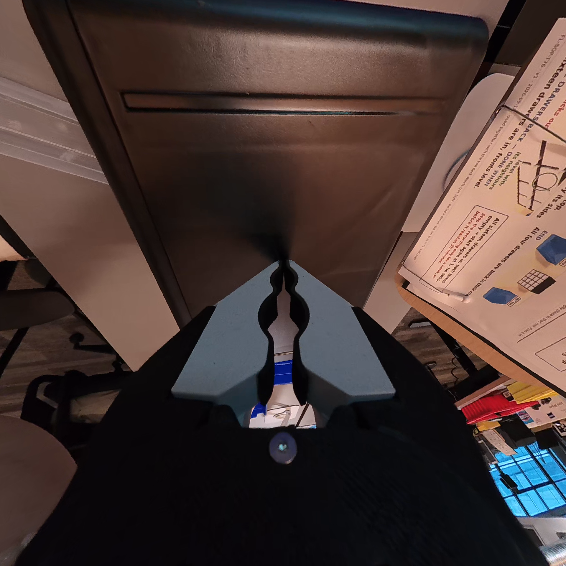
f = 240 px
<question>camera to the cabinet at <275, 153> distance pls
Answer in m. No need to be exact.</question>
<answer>0.11 meters.</answer>
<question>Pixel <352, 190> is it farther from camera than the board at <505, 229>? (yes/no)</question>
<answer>No.</answer>
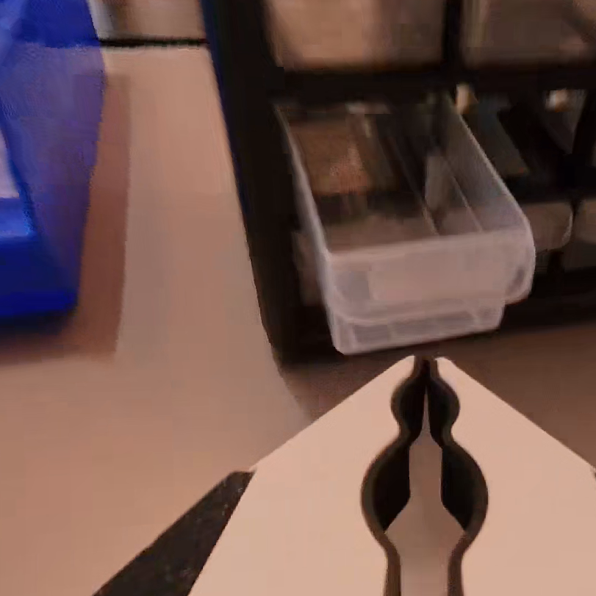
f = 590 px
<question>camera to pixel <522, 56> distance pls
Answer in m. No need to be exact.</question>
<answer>0.20 meters.</answer>
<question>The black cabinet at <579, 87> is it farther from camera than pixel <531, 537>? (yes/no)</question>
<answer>Yes.</answer>
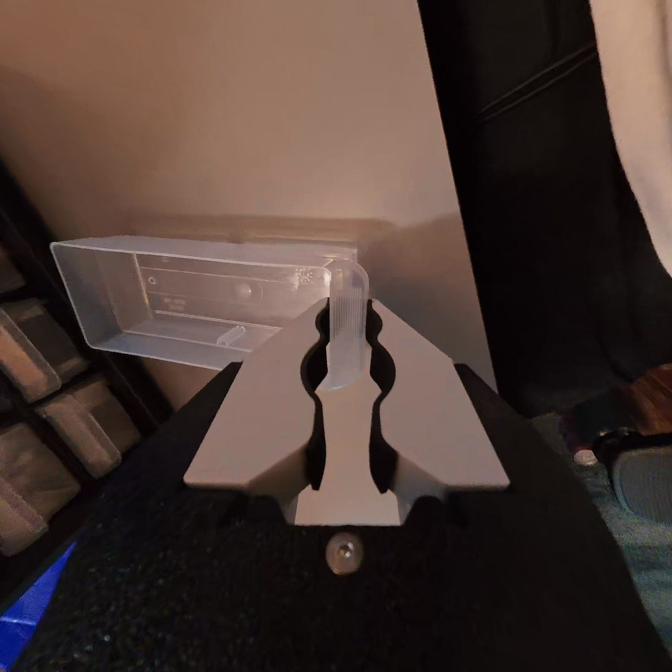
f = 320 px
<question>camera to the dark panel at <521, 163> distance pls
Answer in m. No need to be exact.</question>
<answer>0.17 meters.</answer>
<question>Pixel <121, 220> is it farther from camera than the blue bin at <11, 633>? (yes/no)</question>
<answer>No.</answer>
